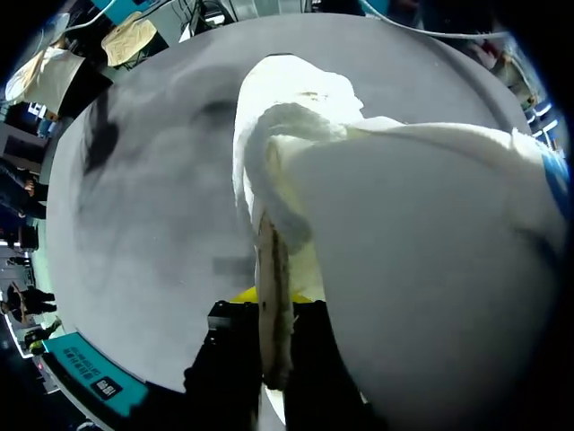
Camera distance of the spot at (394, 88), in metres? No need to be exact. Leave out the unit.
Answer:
0.16
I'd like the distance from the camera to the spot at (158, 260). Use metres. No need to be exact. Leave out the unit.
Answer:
0.17
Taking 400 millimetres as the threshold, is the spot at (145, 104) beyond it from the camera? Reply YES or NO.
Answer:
NO.
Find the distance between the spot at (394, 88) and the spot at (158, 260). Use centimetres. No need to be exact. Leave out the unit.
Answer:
33
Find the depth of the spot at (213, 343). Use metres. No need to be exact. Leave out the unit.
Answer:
0.06
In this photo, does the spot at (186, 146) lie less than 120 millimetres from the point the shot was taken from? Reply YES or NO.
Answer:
NO.
